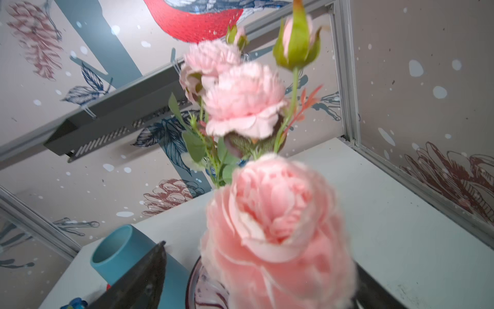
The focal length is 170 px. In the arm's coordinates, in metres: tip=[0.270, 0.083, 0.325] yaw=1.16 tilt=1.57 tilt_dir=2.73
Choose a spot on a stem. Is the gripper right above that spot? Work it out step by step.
Stem: pixel (287, 118)
Where the gripper would land: (244, 250)
Offset right in the image ≈ 0.049 m
Offset up in the image ≈ 0.063 m
Image right, in the arm's axes = (cos(yaw), sin(yaw)) = (cos(1.16), sin(1.16)) = (0.399, 0.917)
Image up, in the arm's axes = (-sin(yaw), cos(yaw)) = (-0.917, 0.399)
Move = offset right × image right + offset up × image up = 0.049 × (0.399, 0.917) + 0.063 × (-0.917, 0.399) = (-0.038, 0.070) m
Goal = tip + move = (0.270, 0.083) + (-0.038, 0.070) = (0.232, 0.153) m
Length of the move = √((-0.038)² + 0.070²) = 0.080 m
Lined up (within 0.02 m)? 0.080 ≥ 0.02, so no
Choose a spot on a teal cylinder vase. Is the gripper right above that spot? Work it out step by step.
Teal cylinder vase: pixel (125, 246)
Where the gripper would land: (244, 250)
Offset right in the image ≈ -0.243 m
Offset up in the image ≈ 0.128 m
Image right, in the arm's axes = (cos(yaw), sin(yaw)) = (cos(1.16), sin(1.16)) = (0.399, 0.917)
Image up, in the arm's axes = (-sin(yaw), cos(yaw)) = (-0.917, 0.399)
Move = offset right × image right + offset up × image up = -0.243 × (0.399, 0.917) + 0.128 × (-0.917, 0.399) = (-0.214, -0.172) m
Goal = tip + move = (0.270, 0.083) + (-0.214, -0.172) = (0.056, -0.089) m
Length of the move = √((-0.214)² + (-0.172)²) = 0.275 m
Lined up (within 0.02 m)? 0.275 ≥ 0.02, so no
